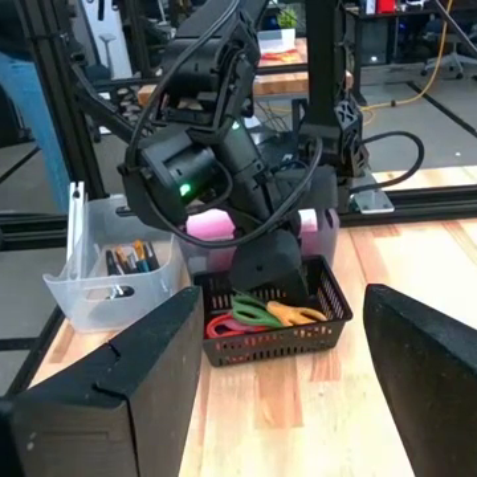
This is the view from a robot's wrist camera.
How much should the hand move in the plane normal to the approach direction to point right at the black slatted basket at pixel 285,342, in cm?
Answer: 2.2 centimeters to the right, 19.3 centimeters down
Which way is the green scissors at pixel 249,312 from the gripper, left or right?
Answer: left
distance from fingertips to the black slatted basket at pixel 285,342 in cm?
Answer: 32.9 centimeters
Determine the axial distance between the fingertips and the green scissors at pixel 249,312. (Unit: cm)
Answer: 31.9 centimeters
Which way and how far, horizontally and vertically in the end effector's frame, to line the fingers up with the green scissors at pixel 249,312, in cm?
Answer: 1.4 centimeters to the left, 19.0 centimeters down
